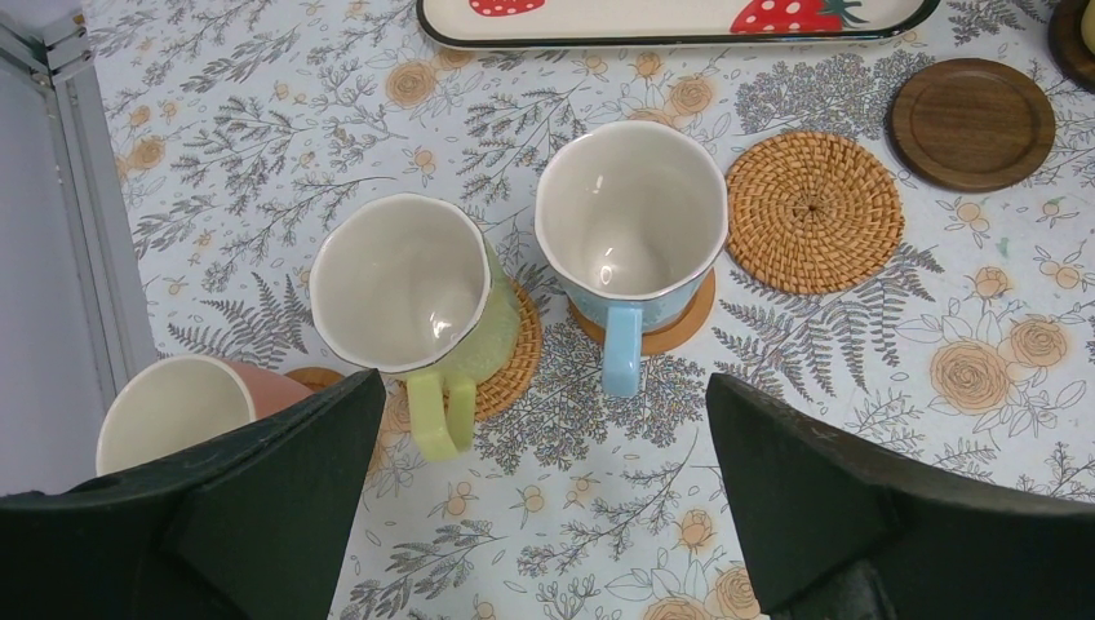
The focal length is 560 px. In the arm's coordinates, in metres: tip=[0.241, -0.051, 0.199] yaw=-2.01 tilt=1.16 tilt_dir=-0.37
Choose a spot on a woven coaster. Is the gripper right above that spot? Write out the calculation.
Woven coaster: pixel (815, 203)
Where the gripper would land: (597, 434)
Gap right in the image ≈ 0.137 m
Gap up in the image ≈ 0.137 m
Image right, in the arm's axes = (cos(yaw), sin(yaw)) = (cos(-2.01), sin(-2.01)) = (-0.425, -0.905)
Image up, in the arm's axes = (-sin(yaw), cos(yaw)) = (0.905, -0.425)
Move = gap right × image right + gap up × image up = 0.137 × (-0.425, -0.905) + 0.137 × (0.905, -0.425) = (0.066, -0.182) m
New position = tip + move = (0.241, -0.051) + (0.066, -0.182) = (0.307, -0.233) m
Distance to move = √(0.066² + (-0.182)²) = 0.194 m
Lined up (within 0.02 m)? 0.194 ≥ 0.02, so no
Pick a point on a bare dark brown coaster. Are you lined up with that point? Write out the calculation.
Bare dark brown coaster: pixel (971, 123)
Where the gripper would land: (597, 434)
Gap right in the image ≈ 0.233 m
Gap up in the image ≈ 0.182 m
Image right, in the arm's axes = (cos(yaw), sin(yaw)) = (cos(-2.01), sin(-2.01)) = (-0.425, -0.905)
Image up, in the arm's axes = (-sin(yaw), cos(yaw)) = (0.905, -0.425)
Move = gap right × image right + gap up × image up = 0.233 × (-0.425, -0.905) + 0.182 × (0.905, -0.425) = (0.066, -0.288) m
New position = tip + move = (0.241, -0.051) + (0.066, -0.288) = (0.307, -0.339) m
Distance to move = √(0.066² + (-0.288)²) = 0.295 m
Lined up (within 0.02 m)? 0.295 ≥ 0.02, so no
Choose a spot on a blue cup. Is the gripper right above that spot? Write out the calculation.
Blue cup: pixel (633, 216)
Where the gripper would land: (597, 434)
Gap right in the image ≈ 0.026 m
Gap up in the image ≈ 0.118 m
Image right, in the arm's axes = (cos(yaw), sin(yaw)) = (cos(-2.01), sin(-2.01)) = (-0.425, -0.905)
Image up, in the arm's axes = (-sin(yaw), cos(yaw)) = (0.905, -0.425)
Move = gap right × image right + gap up × image up = 0.026 × (-0.425, -0.905) + 0.118 × (0.905, -0.425) = (0.096, -0.074) m
New position = tip + move = (0.241, -0.051) + (0.096, -0.074) = (0.337, -0.125) m
Distance to move = √(0.096² + (-0.074)²) = 0.121 m
Lined up (within 0.02 m)? 0.121 ≥ 0.02, so no
